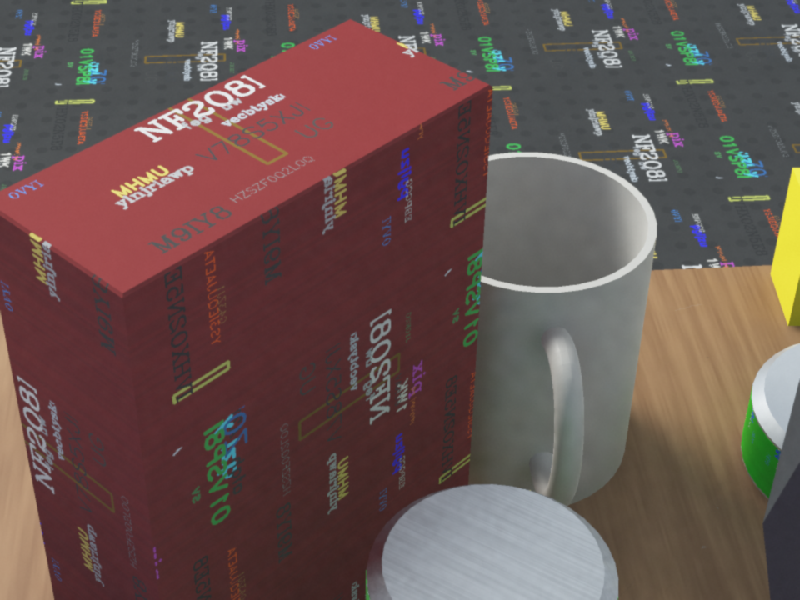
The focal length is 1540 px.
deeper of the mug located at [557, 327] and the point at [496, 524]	the mug located at [557, 327]
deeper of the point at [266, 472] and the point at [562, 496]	the point at [562, 496]
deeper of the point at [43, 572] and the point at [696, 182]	the point at [696, 182]
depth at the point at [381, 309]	18.2 inches
